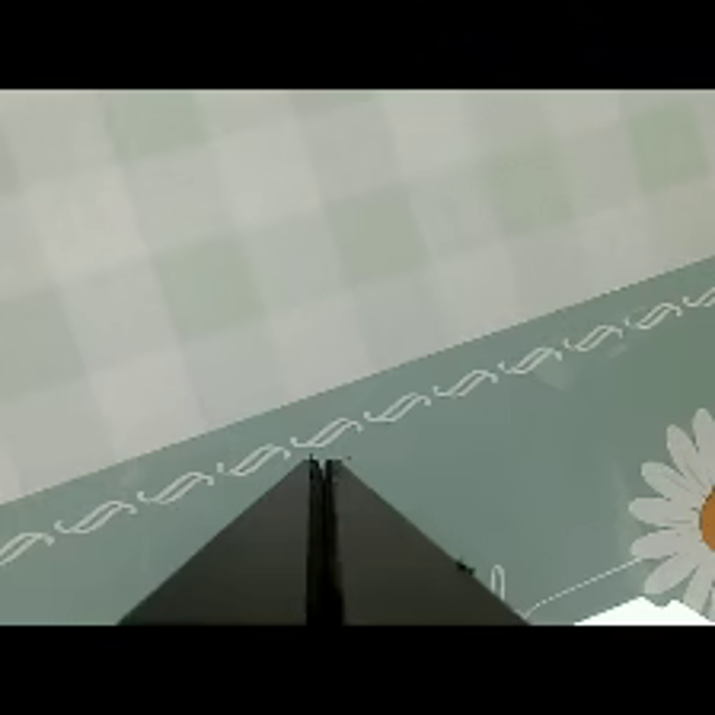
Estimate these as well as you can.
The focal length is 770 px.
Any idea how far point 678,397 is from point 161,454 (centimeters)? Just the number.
25.9
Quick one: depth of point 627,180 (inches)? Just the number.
14.9
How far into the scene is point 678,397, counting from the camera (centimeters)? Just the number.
39.2
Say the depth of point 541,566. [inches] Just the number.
14.8
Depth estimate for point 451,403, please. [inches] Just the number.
14.2
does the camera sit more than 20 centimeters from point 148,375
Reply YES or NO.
YES
